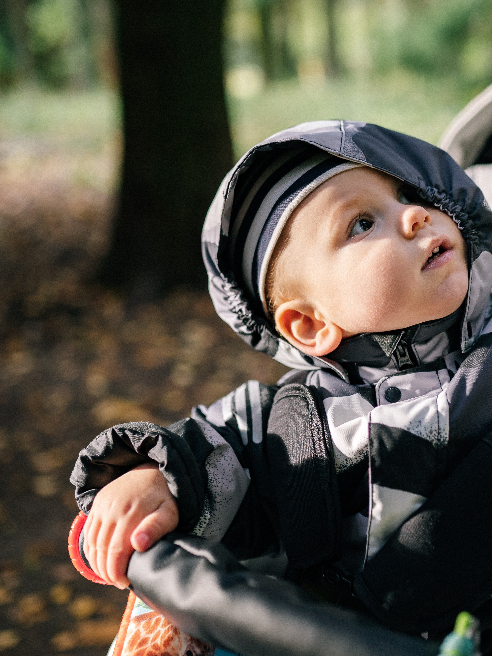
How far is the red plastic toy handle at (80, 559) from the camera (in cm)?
132.0
